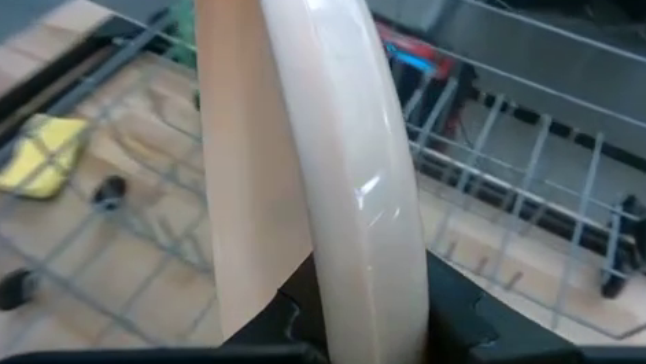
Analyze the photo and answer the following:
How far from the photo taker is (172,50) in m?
0.671

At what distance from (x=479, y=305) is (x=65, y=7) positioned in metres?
0.866

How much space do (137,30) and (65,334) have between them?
44.0cm

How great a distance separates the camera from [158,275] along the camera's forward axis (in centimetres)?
48.3

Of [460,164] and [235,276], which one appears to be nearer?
[235,276]

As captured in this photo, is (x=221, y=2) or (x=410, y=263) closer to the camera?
(x=410, y=263)

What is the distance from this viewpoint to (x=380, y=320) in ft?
0.203

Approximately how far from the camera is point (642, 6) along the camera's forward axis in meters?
2.107

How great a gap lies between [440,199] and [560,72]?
1725 mm

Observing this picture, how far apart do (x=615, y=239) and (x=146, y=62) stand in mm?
658

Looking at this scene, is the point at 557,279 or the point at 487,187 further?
the point at 487,187

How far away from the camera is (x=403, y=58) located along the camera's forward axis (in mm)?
587

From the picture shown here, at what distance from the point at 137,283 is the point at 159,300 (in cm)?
3.2

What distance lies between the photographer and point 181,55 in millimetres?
666

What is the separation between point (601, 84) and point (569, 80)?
0.137m

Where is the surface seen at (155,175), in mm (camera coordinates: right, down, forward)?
(-205, -9, 557)

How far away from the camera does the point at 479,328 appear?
0.205 ft

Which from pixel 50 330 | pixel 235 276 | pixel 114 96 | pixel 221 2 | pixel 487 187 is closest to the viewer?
pixel 221 2

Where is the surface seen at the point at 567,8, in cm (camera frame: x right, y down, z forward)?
(121.6, -86.1, 215.6)

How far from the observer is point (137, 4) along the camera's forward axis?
2.148 metres

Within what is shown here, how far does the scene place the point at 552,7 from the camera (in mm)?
2151

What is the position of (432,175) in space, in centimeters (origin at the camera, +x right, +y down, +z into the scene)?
(13.8, -0.9, 55.5)

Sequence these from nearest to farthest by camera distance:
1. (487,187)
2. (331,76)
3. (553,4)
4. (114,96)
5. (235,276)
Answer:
(331,76)
(235,276)
(487,187)
(114,96)
(553,4)
